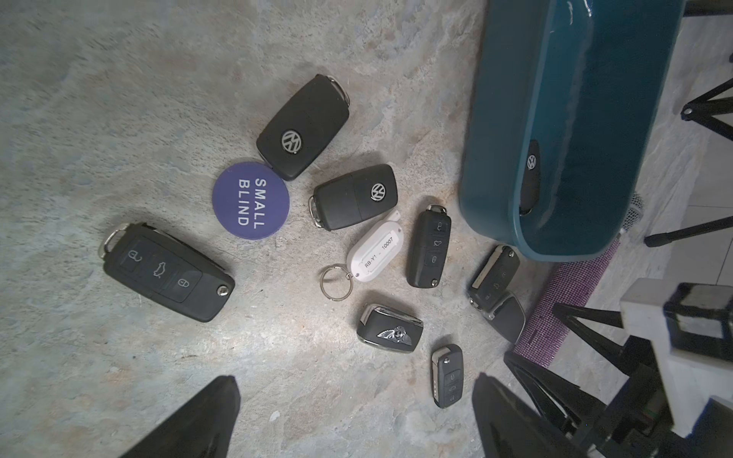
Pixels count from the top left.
the on-screen vertical direction for getting the purple token to the dark teal storage box at pixel (573,62) is up
If the purple token were picked up and set down at the dark teal storage box at pixel (573,62), it would have traveled across the image to the right.
Answer: to be horizontally centred in the photo, the VW car key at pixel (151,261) moves right.
In image terms, the vertical direction the VW car key must move to reach the dark teal storage box at pixel (573,62) is up.
Pushing the dark teal storage box at pixel (573,62) to the purple token moves it, in depth from the camera, closer
Judged by distance to the camera, the dark teal storage box at pixel (573,62) versus the VW car key is farther.
